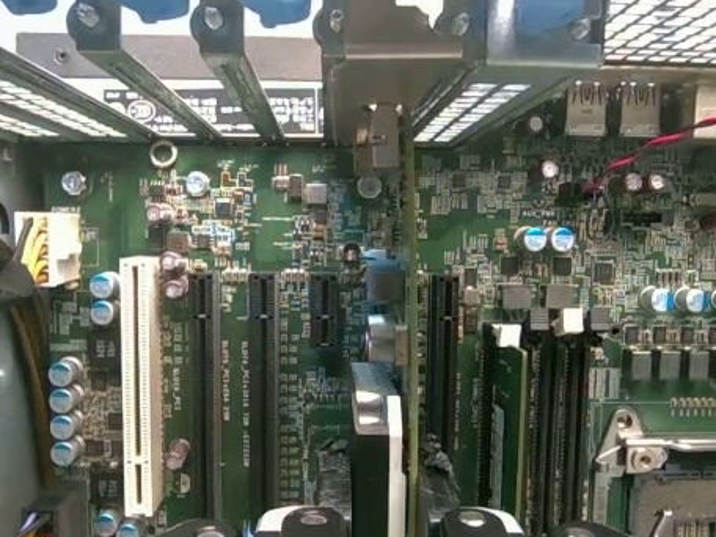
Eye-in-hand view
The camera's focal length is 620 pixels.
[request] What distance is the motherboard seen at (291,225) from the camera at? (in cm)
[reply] 21 centimetres
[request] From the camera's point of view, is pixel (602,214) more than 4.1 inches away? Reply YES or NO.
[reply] YES
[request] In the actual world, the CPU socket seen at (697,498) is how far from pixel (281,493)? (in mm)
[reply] 151 millimetres
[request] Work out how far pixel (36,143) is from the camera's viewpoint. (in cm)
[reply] 20 centimetres
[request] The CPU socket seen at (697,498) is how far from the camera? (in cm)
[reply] 22 centimetres
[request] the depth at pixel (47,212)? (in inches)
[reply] 7 inches
